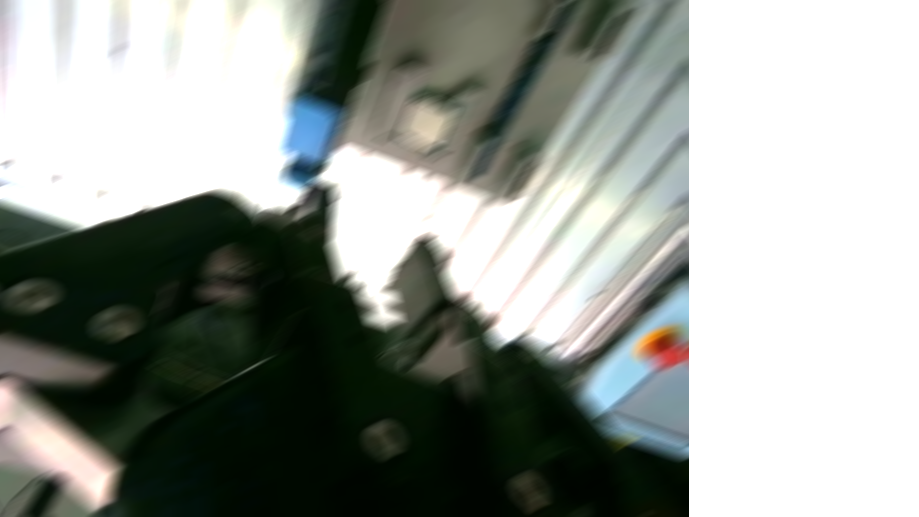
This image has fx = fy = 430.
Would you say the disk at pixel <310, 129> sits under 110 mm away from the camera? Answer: nope
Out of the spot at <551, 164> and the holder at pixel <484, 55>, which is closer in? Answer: The holder at pixel <484, 55>.
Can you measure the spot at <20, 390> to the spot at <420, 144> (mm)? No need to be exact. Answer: I get 314 mm.
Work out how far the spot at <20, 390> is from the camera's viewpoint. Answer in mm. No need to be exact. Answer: Maybe 60 mm.
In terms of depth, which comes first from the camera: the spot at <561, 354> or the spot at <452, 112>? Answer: Pretty sure it's the spot at <452, 112>.
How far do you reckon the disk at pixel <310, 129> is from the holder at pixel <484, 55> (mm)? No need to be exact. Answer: ~189 mm
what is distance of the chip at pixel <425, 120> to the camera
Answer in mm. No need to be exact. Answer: It's 324 mm away.
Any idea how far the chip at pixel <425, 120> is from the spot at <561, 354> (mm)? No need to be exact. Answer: Best guess: 313 mm.
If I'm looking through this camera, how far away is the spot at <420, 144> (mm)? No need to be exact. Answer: 336 mm or so.
